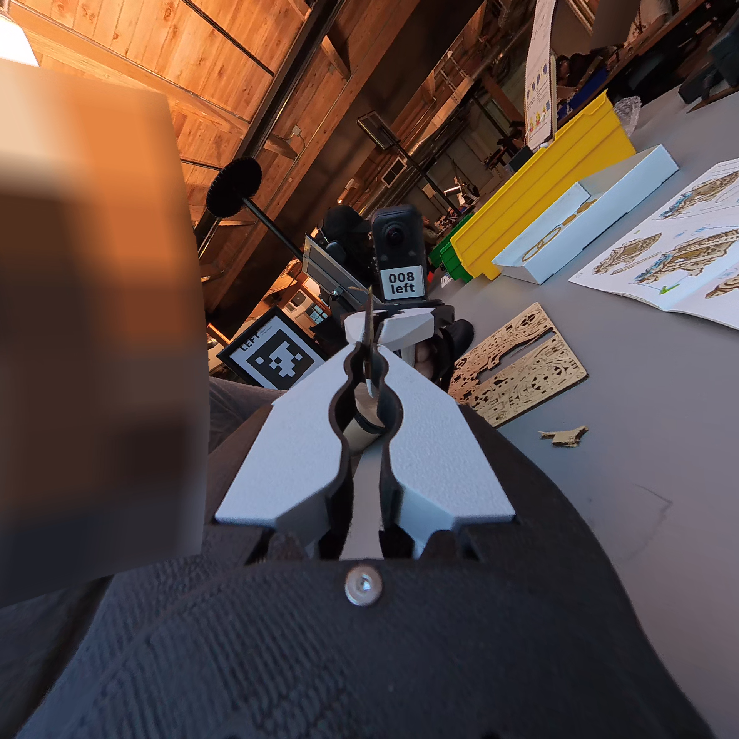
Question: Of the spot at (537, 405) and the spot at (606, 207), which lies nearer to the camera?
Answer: The spot at (537, 405)

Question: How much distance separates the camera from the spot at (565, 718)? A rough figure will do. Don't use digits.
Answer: Four centimetres

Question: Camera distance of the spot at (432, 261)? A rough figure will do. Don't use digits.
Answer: One hundred fifty-three centimetres

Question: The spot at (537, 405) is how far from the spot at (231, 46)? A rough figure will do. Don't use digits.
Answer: Four hundred thirty-three centimetres

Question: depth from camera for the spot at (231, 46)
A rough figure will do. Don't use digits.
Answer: Two hundred ninety-two centimetres

